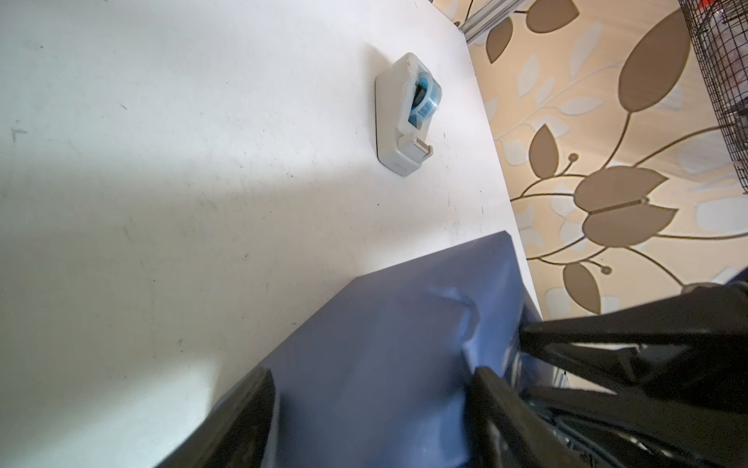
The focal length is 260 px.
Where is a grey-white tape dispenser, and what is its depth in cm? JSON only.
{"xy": [404, 117], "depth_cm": 27.6}
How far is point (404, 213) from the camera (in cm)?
29.7
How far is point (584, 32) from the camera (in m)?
0.521
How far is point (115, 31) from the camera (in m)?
0.145
